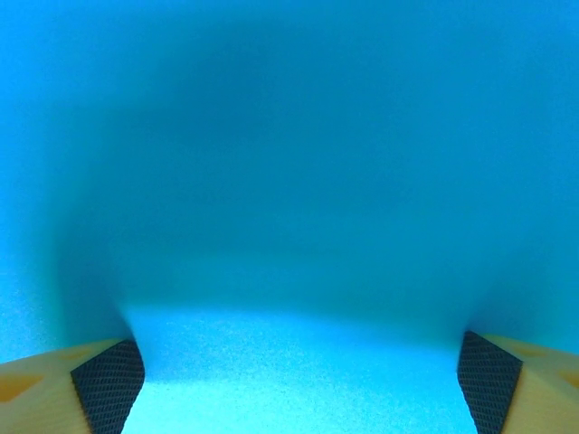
[request] For this image, determine the depth of the spot at pixel (479, 348). Use centimeters. No need to be exact. Format: JSON
[reply] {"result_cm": 8}
[request] Estimate the distance that separates the spot at pixel (479, 348) and the spot at pixel (308, 301). Use centimeters. No need to be exact. Format: JSON
[reply] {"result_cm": 4}
[request] Length of the straight line joining the spot at pixel (517, 409) and the spot at pixel (102, 199)? Use centimeters. No need to be exact. Format: JSON
[reply] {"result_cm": 9}
[request] the depth at the spot at pixel (517, 409)? Use centimeters. No need to be exact. Format: JSON
[reply] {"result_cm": 7}
[request] Camera-to-spot at pixel (102, 199) range? Use centimeters. No need to be exact. Format: JSON
[reply] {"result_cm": 7}
[request] Would you say the spot at pixel (383, 367) lies more than 20 cm from where the camera is? Format: JSON
[reply] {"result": false}
[request] What is the true 3D distance from the spot at pixel (145, 285) to the spot at pixel (342, 266)? Use centimeters. No need to be exact. Format: JSON
[reply] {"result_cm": 5}
